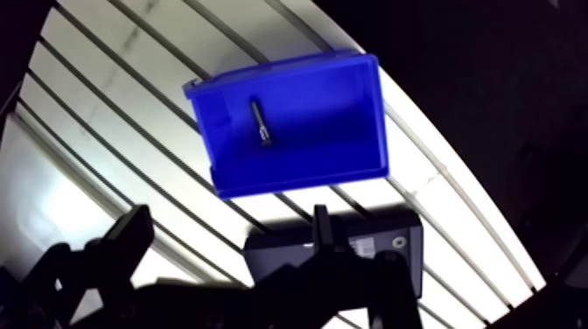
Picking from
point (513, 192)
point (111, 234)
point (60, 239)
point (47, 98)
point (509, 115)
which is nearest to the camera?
point (111, 234)

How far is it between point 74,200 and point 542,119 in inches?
66.03

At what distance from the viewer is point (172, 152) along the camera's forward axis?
36.2cm

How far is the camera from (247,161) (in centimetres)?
32.9

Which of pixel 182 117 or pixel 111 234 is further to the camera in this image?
pixel 182 117

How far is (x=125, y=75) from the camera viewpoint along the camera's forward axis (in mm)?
324

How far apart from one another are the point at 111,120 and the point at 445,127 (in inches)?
48.32

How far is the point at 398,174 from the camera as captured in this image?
0.353 m

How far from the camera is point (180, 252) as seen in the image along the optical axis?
1.425ft

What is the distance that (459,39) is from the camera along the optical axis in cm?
108.4

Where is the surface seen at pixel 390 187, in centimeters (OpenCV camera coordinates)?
(11.1, 1.6, 36.1)

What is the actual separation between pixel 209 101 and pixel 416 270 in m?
0.304

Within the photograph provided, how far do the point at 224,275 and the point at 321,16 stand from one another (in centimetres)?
35.0

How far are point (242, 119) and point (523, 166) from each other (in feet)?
4.925

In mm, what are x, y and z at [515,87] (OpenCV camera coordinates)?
(951, -362, 1149)

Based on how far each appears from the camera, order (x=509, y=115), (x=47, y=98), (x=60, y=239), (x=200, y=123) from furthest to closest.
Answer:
(x=509, y=115)
(x=60, y=239)
(x=47, y=98)
(x=200, y=123)

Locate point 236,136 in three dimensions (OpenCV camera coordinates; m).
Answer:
(-0.056, -0.038, 0.344)

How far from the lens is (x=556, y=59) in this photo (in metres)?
1.062

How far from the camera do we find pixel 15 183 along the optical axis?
39.6 centimetres

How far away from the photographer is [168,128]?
34.9 centimetres

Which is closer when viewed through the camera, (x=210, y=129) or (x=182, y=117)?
(x=210, y=129)

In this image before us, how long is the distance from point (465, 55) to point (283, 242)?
1134mm

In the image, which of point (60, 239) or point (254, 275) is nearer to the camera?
point (254, 275)
